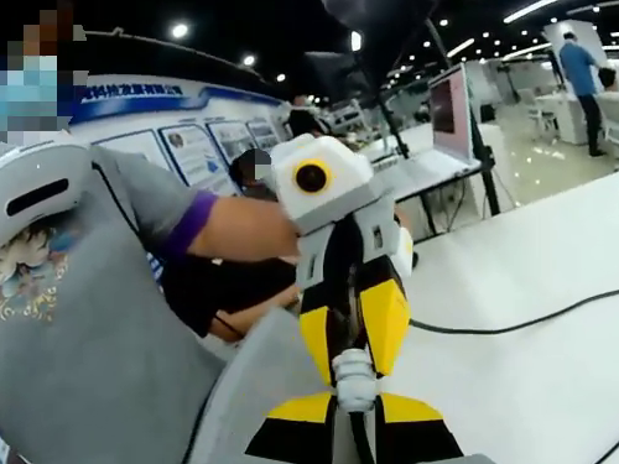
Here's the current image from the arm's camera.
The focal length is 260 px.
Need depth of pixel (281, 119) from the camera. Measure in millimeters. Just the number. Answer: 4391
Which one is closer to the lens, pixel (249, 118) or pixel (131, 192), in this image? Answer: pixel (131, 192)
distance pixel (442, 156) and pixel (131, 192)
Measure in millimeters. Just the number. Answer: 747
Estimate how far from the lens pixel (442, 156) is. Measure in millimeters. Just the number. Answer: 675
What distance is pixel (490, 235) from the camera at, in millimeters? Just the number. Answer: 492
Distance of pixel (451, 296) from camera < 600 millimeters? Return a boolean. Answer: true
